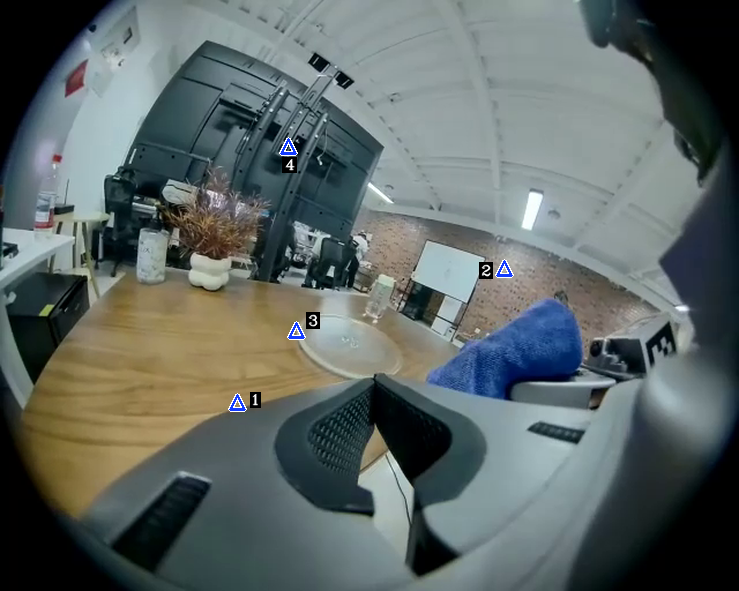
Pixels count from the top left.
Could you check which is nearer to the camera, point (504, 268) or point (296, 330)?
point (296, 330)

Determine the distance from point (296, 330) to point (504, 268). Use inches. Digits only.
166.2

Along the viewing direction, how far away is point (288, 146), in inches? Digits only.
21.8

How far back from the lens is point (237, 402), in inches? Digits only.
6.1

